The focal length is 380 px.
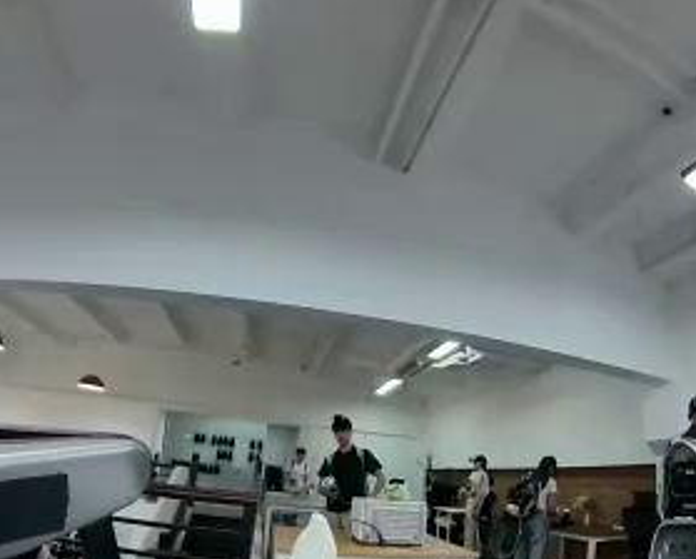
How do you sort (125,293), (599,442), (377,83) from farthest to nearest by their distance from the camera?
(599,442)
(377,83)
(125,293)

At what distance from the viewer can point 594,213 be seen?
2.85 metres

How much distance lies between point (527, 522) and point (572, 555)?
113.8 centimetres

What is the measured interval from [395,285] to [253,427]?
3.96 meters

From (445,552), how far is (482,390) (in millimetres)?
4257

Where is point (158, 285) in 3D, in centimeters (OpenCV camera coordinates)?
(-109.3, -0.7, 206.8)

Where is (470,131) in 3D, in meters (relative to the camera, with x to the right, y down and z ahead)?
(0.826, -1.036, 2.622)

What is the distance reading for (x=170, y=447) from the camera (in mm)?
4806

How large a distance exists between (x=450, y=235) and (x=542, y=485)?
8.558ft

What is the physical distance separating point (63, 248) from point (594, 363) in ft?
12.39

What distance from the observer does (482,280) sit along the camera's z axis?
2.59 m

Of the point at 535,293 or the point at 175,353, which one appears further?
the point at 175,353

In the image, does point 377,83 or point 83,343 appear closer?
point 377,83

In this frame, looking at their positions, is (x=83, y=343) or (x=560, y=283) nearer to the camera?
(x=560, y=283)

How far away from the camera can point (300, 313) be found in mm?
2282

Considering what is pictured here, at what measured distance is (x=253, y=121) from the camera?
2.75 meters

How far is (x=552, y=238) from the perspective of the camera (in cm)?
296.9

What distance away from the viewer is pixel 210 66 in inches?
93.04

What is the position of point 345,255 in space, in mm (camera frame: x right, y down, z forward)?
(-15, -150, 2420)

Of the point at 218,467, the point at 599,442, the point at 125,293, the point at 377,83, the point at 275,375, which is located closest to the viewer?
the point at 125,293

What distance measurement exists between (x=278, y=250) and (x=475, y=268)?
1.33m

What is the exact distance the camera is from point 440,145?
109.02 inches

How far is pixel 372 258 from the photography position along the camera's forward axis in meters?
2.46
